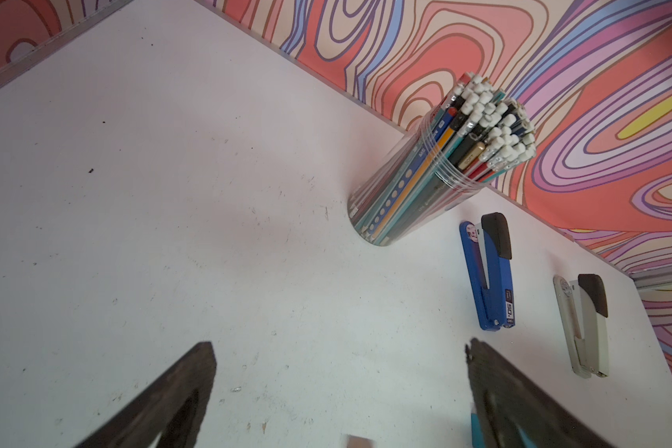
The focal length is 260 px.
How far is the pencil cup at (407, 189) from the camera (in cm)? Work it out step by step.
Real size ≈ 7.6 cm
Opposite edges: (385, 157), (429, 220)
Size in pixels = √((429 − 385)² + (220 − 157)²) = 77 px
Distance from the camera = focal length × real size ÷ size in pixels = 260 × 7.6 ÷ 77 = 25.7 cm
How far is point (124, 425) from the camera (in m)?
0.060
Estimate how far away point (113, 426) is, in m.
0.060
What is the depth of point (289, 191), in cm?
30.7
